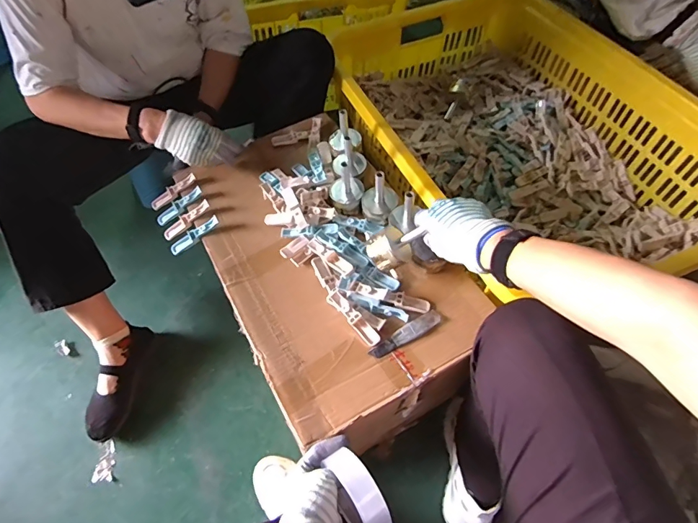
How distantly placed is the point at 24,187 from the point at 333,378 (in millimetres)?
654

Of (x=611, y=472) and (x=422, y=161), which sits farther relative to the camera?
(x=422, y=161)

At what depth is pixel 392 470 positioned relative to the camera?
822 millimetres

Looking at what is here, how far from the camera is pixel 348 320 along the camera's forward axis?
25.36 inches

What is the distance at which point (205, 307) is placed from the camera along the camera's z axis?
3.494 ft

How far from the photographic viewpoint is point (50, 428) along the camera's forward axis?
0.824m

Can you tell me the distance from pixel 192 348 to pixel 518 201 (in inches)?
31.11

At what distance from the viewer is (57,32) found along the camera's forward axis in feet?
2.283

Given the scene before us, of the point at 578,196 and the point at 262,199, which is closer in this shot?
the point at 262,199

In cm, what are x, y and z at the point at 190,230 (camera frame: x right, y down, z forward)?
(-28.0, -5.4, 73.2)

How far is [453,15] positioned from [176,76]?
0.682 metres

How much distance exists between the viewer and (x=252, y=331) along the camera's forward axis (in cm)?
64.1

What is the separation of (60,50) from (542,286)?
85.0cm

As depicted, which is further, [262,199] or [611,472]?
[262,199]

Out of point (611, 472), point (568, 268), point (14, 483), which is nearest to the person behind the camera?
point (568, 268)

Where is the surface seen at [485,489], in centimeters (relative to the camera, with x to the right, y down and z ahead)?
(22.3, 37.8, 73.1)

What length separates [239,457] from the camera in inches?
33.22

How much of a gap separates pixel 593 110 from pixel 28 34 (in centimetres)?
117.5

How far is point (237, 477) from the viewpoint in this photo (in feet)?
2.696

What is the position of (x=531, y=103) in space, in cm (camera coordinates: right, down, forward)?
(44.4, -39.0, 109.7)

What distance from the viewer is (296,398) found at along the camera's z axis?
1.933ft

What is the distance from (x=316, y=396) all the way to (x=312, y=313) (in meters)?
0.129

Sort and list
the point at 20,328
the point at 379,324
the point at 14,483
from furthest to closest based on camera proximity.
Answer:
the point at 20,328
the point at 14,483
the point at 379,324
